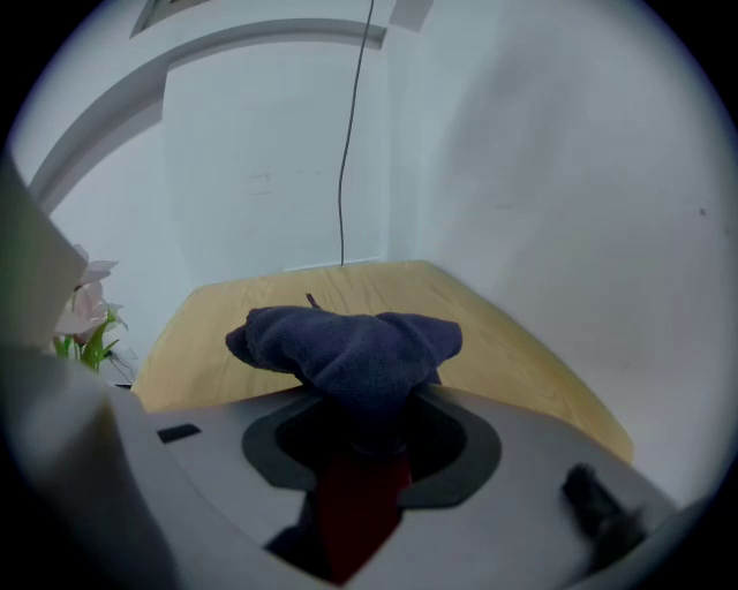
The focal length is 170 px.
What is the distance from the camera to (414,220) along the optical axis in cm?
53.0

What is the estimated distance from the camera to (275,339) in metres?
0.086

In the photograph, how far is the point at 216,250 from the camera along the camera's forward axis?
43.4 cm

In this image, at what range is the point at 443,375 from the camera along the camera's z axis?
0.181 m

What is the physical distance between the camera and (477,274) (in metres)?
0.342

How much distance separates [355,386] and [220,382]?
0.621 feet

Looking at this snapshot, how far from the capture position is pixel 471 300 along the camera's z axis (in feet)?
1.058

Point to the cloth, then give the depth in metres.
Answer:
(347,345), 0.085 metres

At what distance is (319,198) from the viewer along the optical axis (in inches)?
18.61

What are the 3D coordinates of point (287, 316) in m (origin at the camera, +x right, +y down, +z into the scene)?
(-0.048, 0.013, 0.096)

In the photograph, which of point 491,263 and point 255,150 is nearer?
point 491,263

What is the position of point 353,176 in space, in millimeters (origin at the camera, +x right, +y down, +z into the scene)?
(-50, -357, 468)

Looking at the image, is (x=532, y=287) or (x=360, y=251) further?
(x=360, y=251)

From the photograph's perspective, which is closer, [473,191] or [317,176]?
[473,191]

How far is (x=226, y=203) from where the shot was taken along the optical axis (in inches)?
15.20

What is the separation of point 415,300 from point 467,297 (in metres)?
0.117

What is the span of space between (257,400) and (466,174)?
0.473 metres

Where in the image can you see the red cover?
[360, 508]

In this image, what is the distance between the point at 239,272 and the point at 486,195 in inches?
27.64
